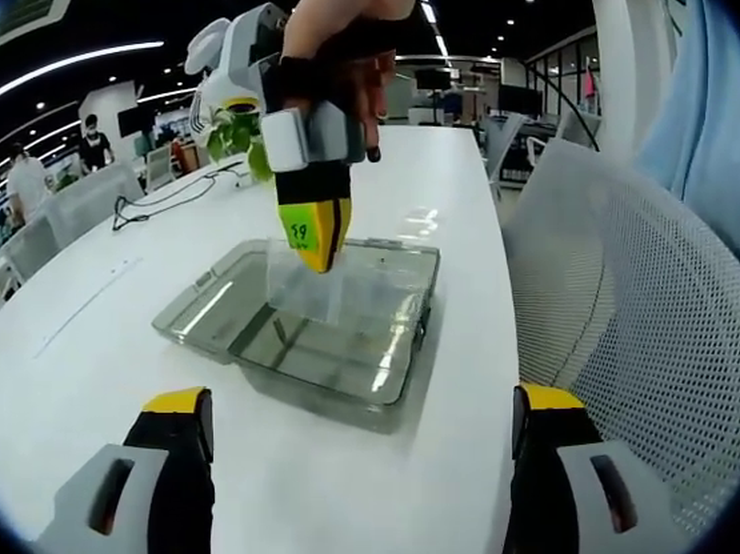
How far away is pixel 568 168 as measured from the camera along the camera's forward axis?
0.844 ft

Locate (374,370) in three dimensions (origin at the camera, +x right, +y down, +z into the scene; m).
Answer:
(0.003, 0.070, 0.202)

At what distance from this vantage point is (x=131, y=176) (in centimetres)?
78.4

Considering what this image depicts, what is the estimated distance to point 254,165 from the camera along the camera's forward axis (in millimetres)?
576

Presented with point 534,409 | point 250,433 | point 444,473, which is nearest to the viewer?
point 534,409

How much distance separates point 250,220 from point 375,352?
1.185 ft

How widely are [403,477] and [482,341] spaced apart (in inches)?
5.05

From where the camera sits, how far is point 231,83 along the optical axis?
122 mm

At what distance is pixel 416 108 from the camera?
423.3 cm

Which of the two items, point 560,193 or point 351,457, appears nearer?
point 351,457

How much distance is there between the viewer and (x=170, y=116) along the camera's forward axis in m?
3.51

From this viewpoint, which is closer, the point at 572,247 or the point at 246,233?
the point at 572,247

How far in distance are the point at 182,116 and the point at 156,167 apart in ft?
9.67

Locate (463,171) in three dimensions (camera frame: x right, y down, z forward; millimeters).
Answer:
(237, -264, 645)

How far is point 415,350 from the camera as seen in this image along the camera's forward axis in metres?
0.16

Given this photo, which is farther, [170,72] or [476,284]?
[170,72]

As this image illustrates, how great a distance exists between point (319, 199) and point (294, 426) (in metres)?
0.15

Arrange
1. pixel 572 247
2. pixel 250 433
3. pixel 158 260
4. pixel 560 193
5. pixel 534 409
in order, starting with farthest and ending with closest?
pixel 158 260, pixel 560 193, pixel 572 247, pixel 250 433, pixel 534 409

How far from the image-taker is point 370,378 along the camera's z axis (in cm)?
19.7

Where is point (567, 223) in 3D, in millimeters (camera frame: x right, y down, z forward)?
(221, -58, 254)

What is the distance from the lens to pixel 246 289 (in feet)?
0.83

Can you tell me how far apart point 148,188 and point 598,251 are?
9.767 ft
